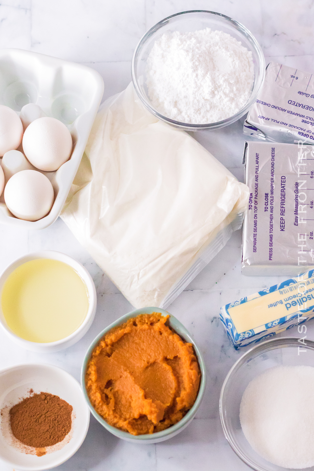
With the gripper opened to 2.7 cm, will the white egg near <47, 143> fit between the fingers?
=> no
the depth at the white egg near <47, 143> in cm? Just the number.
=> 44.6
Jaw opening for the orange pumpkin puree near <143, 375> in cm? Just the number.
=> 9.8
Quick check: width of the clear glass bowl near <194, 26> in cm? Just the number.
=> 11.1
